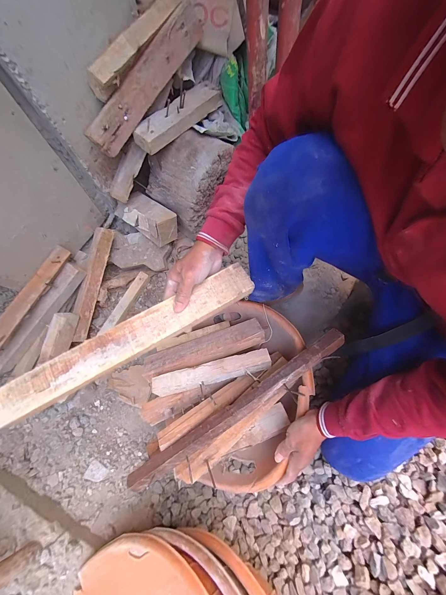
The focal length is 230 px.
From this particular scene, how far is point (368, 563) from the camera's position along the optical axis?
447mm

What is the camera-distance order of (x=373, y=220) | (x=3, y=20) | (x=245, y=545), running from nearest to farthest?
1. (x=373, y=220)
2. (x=3, y=20)
3. (x=245, y=545)

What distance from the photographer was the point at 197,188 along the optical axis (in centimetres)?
57.7

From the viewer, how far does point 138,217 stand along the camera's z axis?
0.653 meters

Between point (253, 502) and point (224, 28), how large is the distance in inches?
43.79

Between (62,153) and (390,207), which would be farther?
(62,153)

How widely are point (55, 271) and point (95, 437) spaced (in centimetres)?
48.4

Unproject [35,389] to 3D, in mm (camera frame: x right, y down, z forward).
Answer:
(-300, 147, 365)

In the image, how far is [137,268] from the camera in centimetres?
75.3

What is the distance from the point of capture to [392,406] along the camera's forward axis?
348 mm

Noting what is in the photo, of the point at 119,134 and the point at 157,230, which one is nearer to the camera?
the point at 119,134

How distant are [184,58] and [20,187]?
0.450 meters

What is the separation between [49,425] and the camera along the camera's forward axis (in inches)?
26.02

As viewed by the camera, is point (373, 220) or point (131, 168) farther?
point (131, 168)

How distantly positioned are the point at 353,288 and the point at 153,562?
2.788ft

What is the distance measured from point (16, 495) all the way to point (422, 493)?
0.922m

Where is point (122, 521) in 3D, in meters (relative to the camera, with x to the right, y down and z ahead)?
(-0.259, 0.574, 0.587)

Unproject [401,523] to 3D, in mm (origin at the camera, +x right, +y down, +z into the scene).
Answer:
(354, 448, 454)

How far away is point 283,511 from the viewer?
0.532m

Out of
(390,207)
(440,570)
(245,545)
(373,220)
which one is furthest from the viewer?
(245,545)

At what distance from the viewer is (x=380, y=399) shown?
0.365 metres

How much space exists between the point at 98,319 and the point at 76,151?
450 millimetres

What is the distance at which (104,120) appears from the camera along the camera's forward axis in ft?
1.552
